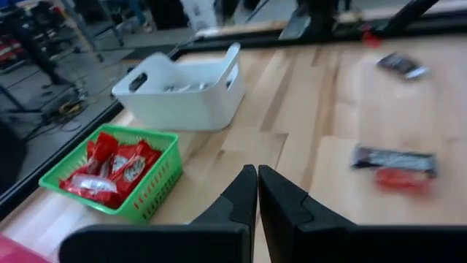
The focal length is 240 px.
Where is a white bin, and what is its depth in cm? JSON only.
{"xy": [182, 92], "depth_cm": 32.1}
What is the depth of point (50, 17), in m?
4.038
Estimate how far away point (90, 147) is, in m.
0.330
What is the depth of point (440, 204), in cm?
21.3
